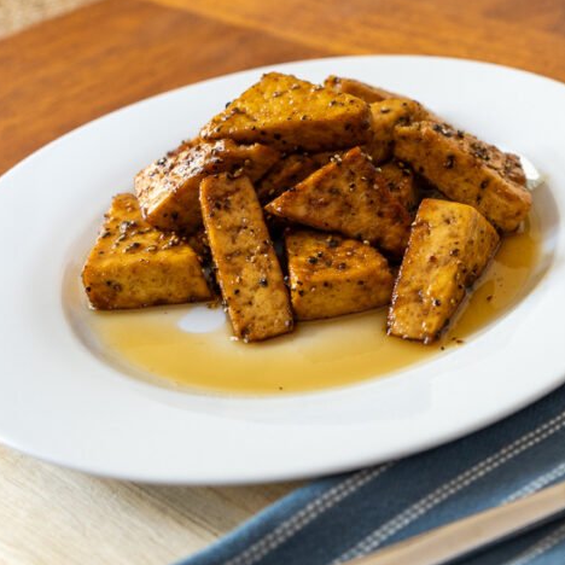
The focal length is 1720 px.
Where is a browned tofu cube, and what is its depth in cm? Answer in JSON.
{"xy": [292, 116], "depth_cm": 58.4}
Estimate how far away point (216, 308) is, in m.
0.57
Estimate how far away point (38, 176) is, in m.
0.63
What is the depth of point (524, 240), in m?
0.60
